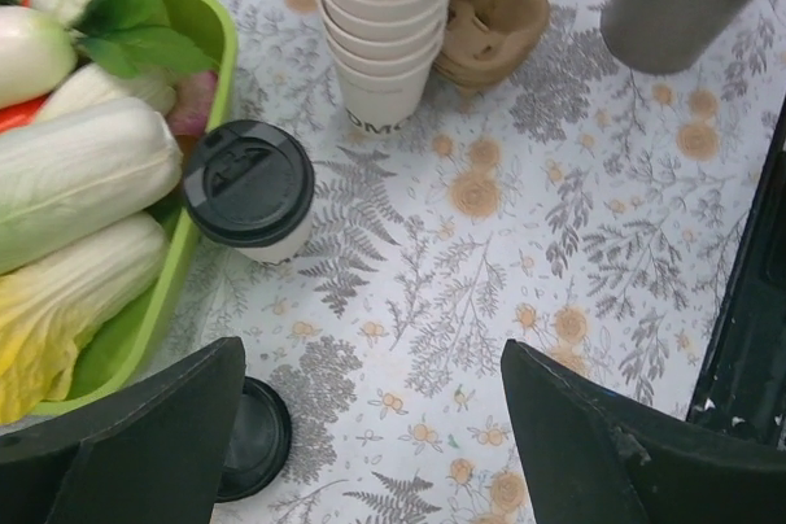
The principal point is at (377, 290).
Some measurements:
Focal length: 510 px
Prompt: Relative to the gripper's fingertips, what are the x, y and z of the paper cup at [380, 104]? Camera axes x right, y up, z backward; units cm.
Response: (0.4, 16.6, -25.5)

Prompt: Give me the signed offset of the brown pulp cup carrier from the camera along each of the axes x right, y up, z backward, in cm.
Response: (10.7, 24.4, -44.4)

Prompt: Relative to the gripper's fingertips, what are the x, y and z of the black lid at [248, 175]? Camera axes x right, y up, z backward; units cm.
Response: (-8.4, 9.4, -18.8)

